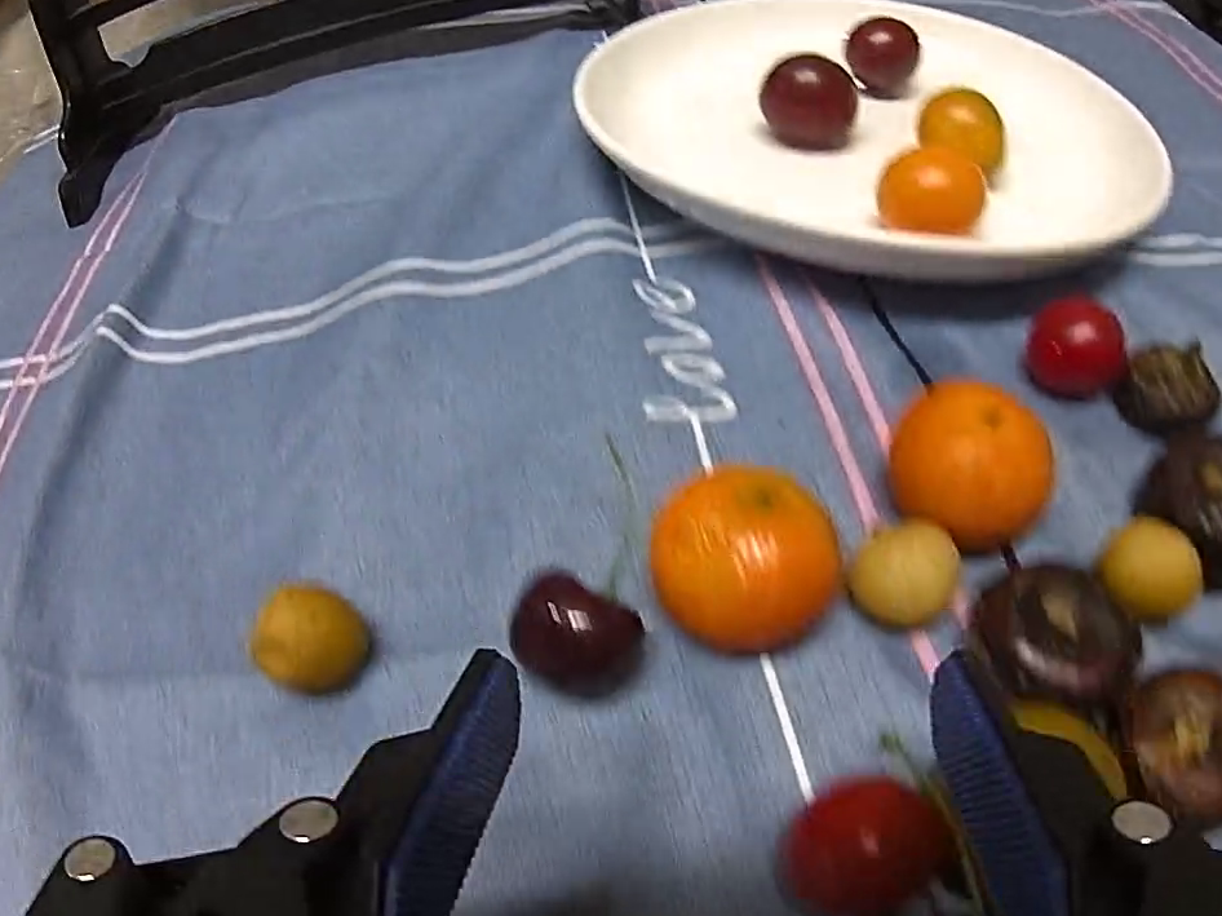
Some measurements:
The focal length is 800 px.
Determine whether the cherry is narrower than 5 cm. Yes or no?
Yes.

How far away does the cherry sit from the point where this was shot? Tell me briefly.
From where the picture was taken, the cherry is about 16.0 cm away.

